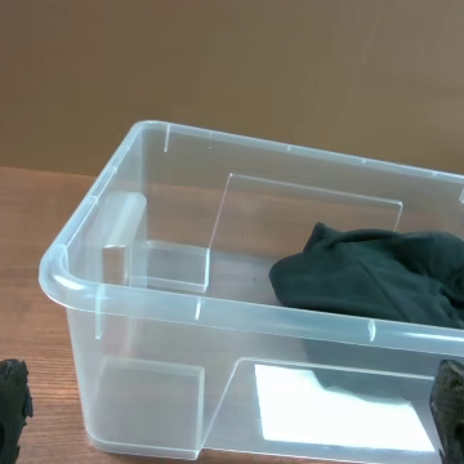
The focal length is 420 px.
the black garment located at x=400, y=276 separation from fingertips:
30.8 cm
